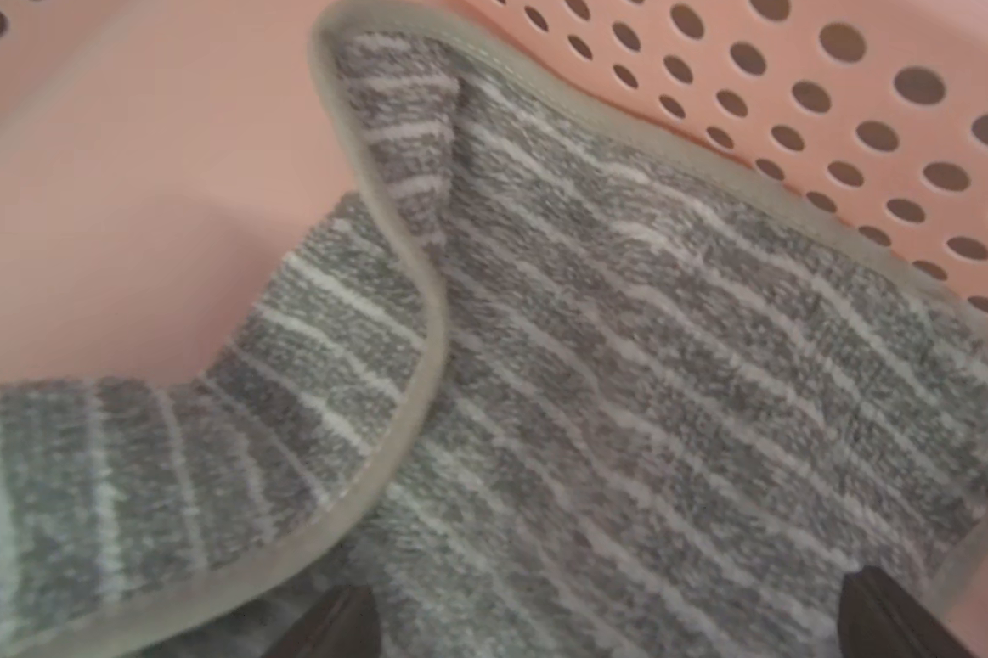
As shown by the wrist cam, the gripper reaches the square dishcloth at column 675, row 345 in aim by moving up.
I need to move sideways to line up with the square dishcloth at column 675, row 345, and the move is 2cm to the right.
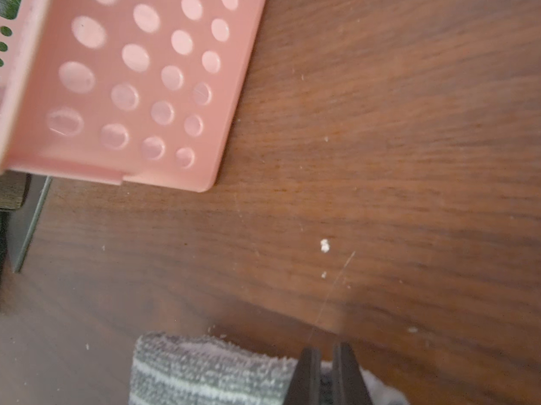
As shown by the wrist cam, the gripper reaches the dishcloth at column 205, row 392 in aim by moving down.
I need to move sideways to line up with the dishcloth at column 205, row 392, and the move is 4cm to the left.
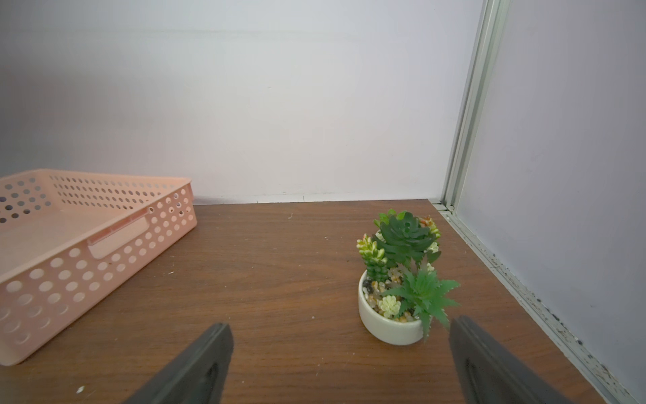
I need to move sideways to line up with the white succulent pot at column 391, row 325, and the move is 6cm to the right.
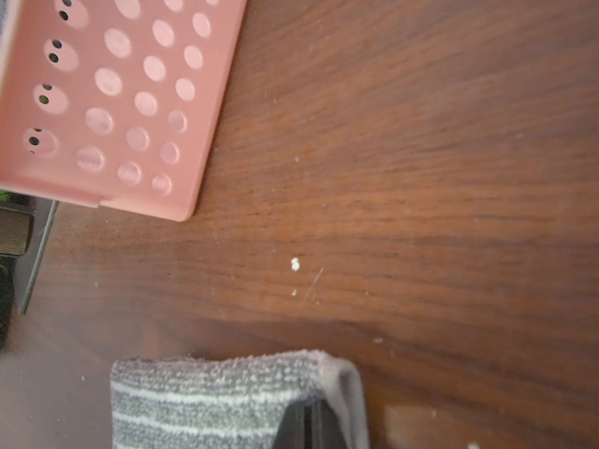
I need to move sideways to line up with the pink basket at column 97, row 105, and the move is 8cm to the left.
